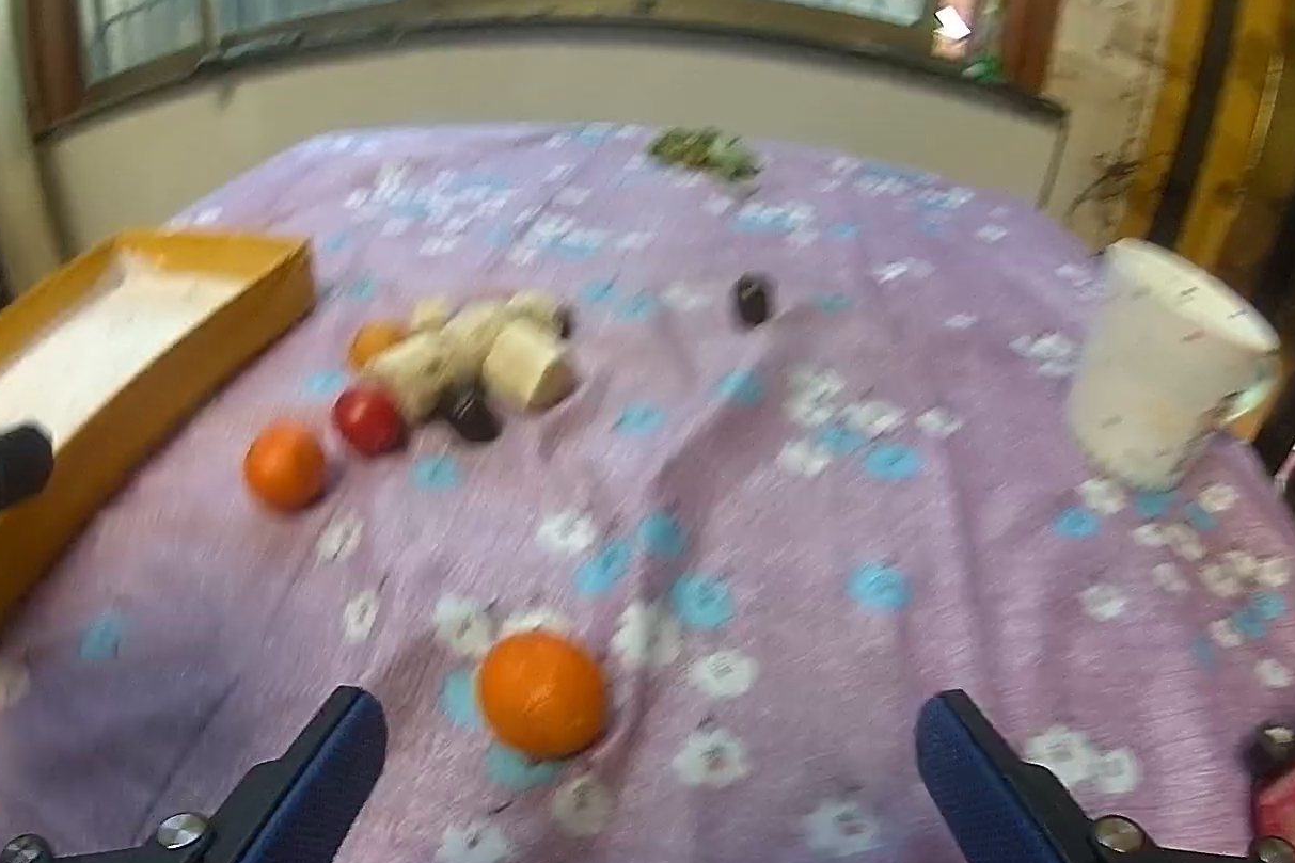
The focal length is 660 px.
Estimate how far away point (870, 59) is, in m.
1.017
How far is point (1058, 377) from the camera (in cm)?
33.6
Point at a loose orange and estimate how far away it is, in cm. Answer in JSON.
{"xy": [542, 696], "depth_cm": 15.8}
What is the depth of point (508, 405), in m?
0.278
